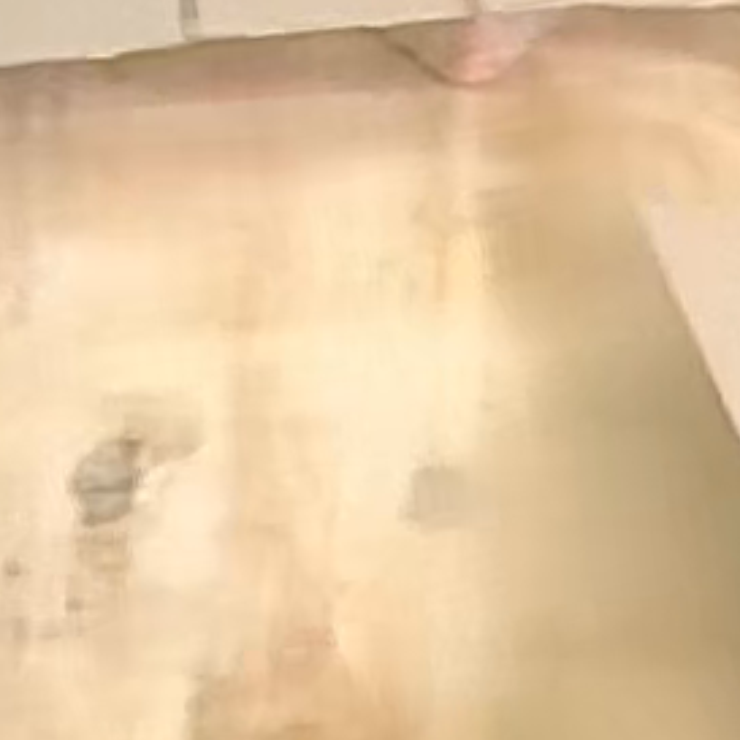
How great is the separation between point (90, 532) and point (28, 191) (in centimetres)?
17.1

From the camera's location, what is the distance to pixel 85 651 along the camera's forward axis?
0.579m

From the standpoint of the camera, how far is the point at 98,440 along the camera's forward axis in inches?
24.70

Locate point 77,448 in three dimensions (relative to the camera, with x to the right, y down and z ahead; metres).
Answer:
(-0.116, 0.031, 0.624)

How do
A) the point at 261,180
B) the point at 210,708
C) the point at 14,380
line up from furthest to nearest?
the point at 261,180 > the point at 14,380 > the point at 210,708

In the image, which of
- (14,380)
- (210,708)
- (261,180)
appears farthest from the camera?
(261,180)

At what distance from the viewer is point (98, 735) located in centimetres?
56.2

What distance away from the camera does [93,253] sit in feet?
2.220

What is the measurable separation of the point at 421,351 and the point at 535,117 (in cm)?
14.2

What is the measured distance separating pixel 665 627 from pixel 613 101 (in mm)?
267

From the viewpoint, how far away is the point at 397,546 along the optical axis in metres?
0.606

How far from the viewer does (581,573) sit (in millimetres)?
597

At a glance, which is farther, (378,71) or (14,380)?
(378,71)

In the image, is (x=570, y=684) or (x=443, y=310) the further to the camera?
(x=443, y=310)

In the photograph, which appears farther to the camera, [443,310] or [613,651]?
[443,310]

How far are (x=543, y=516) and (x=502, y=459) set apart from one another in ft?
0.096

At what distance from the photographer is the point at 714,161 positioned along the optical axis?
2.347ft

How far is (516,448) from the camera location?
2.055 feet

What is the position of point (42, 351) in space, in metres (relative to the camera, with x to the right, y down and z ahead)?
(-0.134, -0.008, 0.647)

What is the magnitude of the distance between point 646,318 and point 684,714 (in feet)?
0.554

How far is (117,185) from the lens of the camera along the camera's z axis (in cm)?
69.6

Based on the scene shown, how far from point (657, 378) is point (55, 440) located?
24.0 cm

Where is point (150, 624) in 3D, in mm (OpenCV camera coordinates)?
(-81, 94, 585)
